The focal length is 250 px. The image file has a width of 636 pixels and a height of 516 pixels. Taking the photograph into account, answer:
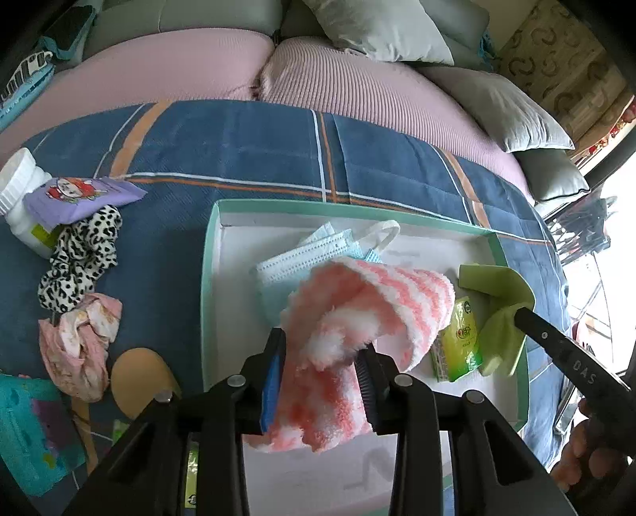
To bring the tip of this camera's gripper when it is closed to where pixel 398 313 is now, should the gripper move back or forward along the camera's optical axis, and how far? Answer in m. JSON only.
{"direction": "back", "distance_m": 0.030}

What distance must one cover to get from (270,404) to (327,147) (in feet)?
0.79

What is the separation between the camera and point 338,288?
11.7 cm

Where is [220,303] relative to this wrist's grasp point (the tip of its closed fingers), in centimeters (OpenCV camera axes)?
(-6.3, -1.5, 2.1)

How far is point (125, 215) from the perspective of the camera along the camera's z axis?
150 millimetres

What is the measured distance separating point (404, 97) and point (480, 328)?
0.43 m

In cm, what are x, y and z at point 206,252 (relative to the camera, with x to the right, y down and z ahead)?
(-6.6, -1.2, 13.4)

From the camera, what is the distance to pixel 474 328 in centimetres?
17.2

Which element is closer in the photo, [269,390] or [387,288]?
[269,390]

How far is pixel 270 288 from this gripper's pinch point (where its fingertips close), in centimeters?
3.7

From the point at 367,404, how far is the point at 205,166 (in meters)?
0.21

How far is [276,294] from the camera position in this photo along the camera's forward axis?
136 millimetres

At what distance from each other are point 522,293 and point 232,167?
283 millimetres

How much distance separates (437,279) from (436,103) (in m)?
0.50

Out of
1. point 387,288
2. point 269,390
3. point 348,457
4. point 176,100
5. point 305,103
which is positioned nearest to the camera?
point 269,390

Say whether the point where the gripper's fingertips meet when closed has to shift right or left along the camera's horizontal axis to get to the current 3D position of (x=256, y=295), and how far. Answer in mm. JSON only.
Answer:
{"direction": "left", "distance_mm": 40}

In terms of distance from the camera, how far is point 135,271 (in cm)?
14.1

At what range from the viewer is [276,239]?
17.9 centimetres

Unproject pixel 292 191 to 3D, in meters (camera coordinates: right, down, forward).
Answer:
(-0.021, -0.070, 0.200)

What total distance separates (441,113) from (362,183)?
1.210 feet

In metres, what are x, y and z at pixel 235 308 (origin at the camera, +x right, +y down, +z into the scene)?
(-0.053, 0.023, 0.153)

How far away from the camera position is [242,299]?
0.16m

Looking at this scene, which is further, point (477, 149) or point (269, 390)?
point (477, 149)

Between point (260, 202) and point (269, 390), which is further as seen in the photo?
point (260, 202)

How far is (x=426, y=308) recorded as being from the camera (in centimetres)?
11.3

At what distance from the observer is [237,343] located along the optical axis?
0.15 metres

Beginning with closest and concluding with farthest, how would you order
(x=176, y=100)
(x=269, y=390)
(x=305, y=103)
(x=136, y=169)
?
1. (x=269, y=390)
2. (x=136, y=169)
3. (x=176, y=100)
4. (x=305, y=103)
